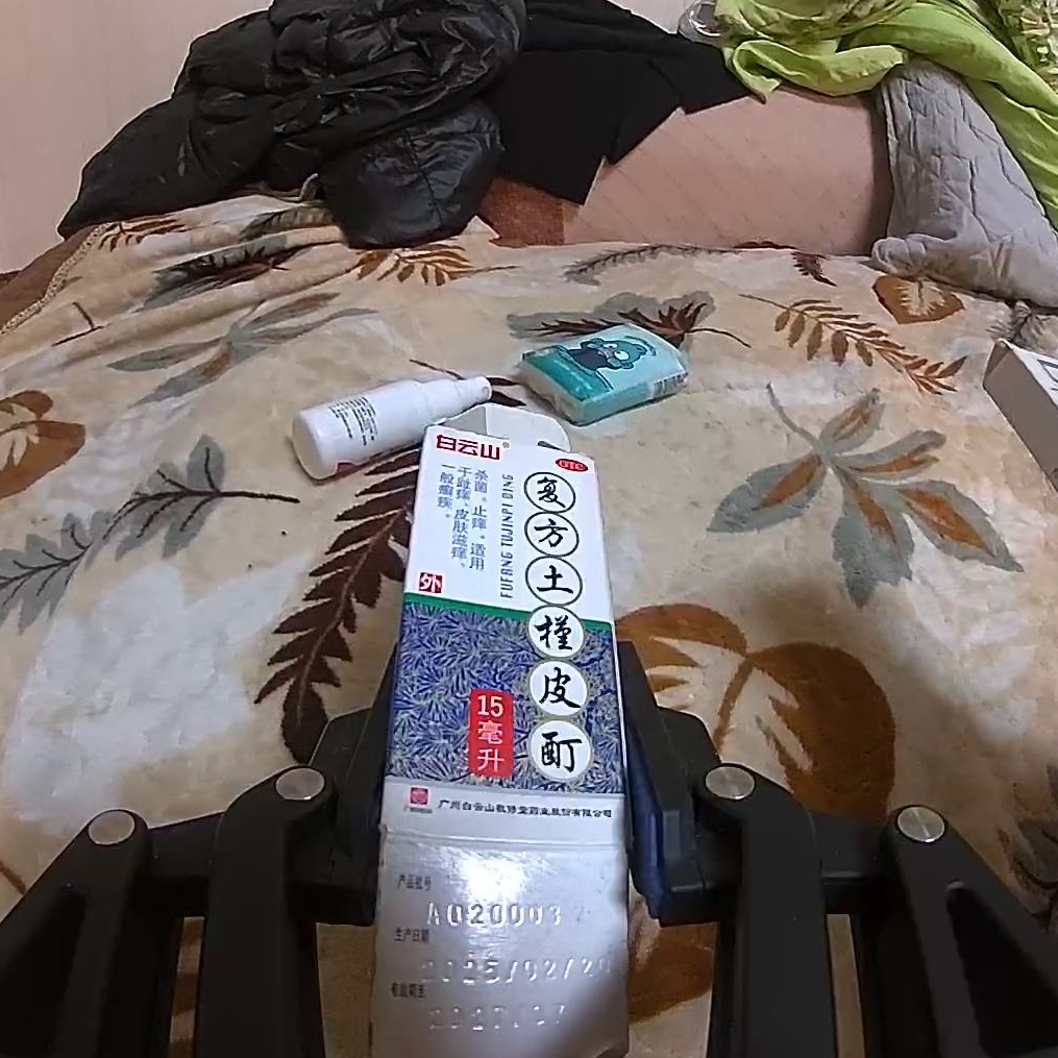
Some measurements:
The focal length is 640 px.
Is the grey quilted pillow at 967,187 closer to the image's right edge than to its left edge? yes
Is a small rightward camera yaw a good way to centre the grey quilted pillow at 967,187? yes
